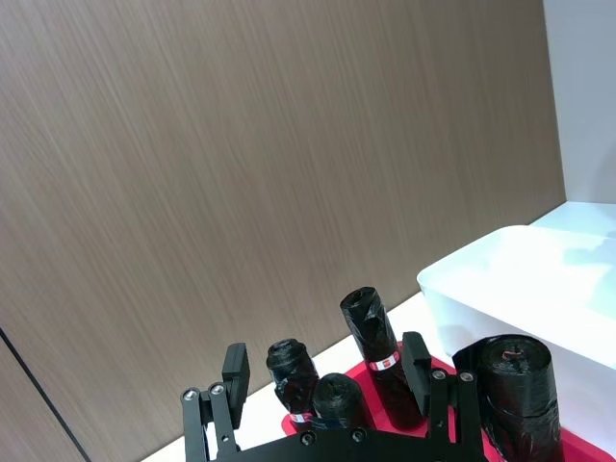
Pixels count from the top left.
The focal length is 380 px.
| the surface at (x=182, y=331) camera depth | 0.522 m. |
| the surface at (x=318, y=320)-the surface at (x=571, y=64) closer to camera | The surface at (x=318, y=320). |
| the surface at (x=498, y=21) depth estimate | 0.692 m. |
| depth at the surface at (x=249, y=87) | 0.519 m. |
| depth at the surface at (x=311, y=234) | 0.588 m. |
